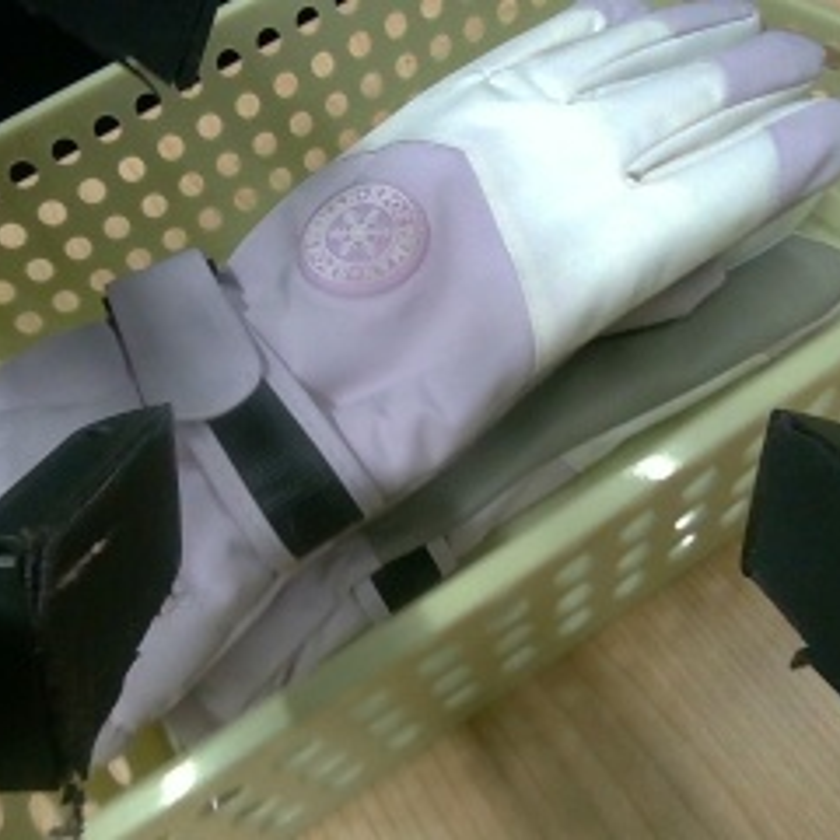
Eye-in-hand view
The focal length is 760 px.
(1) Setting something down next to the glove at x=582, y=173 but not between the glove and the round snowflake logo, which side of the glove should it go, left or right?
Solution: right
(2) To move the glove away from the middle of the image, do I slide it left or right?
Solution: right
